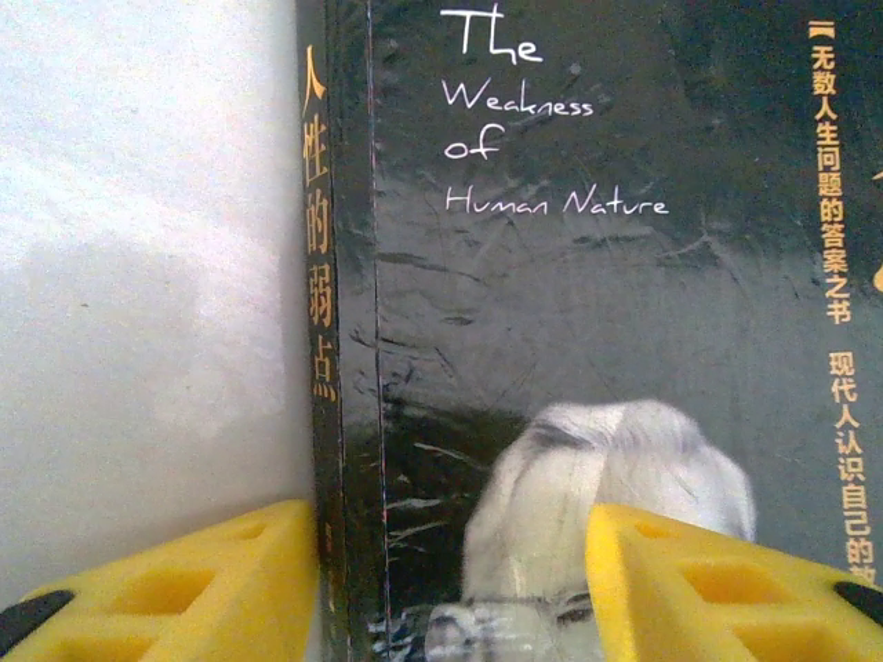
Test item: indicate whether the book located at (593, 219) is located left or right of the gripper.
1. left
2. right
2.
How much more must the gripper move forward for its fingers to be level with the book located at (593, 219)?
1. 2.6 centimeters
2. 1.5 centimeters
1.
